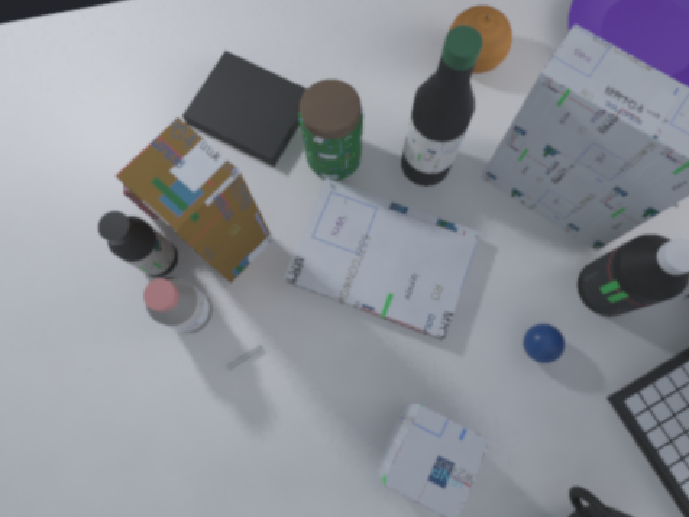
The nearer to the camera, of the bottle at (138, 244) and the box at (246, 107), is the bottle.
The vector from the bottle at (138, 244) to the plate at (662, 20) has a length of 27.5 inches.
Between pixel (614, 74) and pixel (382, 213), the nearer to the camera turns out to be pixel (614, 74).
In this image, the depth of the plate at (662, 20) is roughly 27.3 inches.
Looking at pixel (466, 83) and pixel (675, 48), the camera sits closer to pixel (466, 83).
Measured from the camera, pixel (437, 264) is 23.7 inches away.
